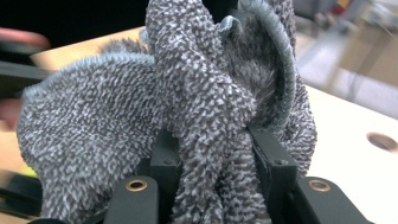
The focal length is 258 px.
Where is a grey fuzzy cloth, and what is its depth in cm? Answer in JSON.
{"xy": [196, 98], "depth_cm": 8.2}
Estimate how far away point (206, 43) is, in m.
0.091
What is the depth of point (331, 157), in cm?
33.6
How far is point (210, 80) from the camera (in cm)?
8.2
